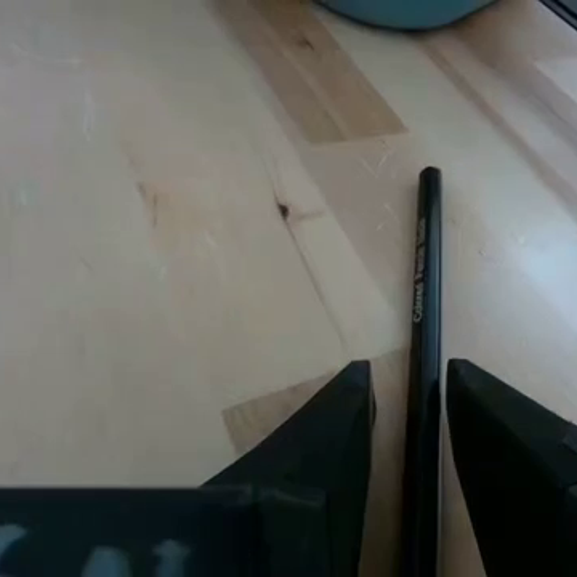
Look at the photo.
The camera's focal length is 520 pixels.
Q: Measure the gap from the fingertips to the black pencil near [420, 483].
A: 2.7 cm
